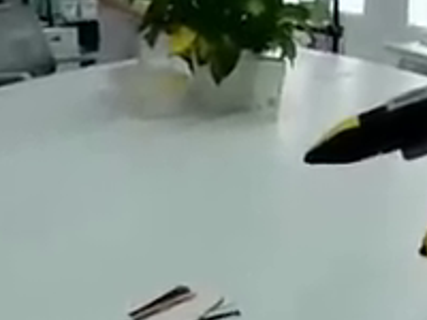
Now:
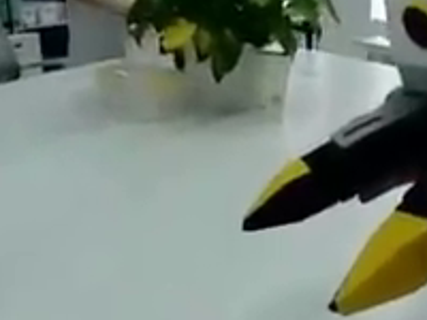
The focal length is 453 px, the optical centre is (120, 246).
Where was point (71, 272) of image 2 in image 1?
[58, 236]
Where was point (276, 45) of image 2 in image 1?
[275, 51]
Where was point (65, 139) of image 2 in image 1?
[77, 132]
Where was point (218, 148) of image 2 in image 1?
[208, 143]
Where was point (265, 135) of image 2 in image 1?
[256, 133]
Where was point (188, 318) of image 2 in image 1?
[140, 273]
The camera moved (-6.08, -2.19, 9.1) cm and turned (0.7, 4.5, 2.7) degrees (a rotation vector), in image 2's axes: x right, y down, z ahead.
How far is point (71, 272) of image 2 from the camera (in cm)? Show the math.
In image 1: (58, 236)
Lens distortion: small
Corrected for the turn = (58, 236) rotated by (-0.7, -4.5, -2.7) degrees = (21, 245)
Disparity in x = 21 - 71 = -50 px
Pixels from centre = 21 - 120 = -99 px
Depth = (focal length · move right - pixels from centre · move ahead) / disparity = (453 · (-6.08) - (-99) · 9.1) / (-50) = (-2754.24 - (-900.9)) / (-50) = -1853.34 / (-50) = 37.1 cm
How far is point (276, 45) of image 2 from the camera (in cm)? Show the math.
In image 1: (275, 51)
Lens distortion: too large to triangulate
Depth by eye ≈ 71.2 cm
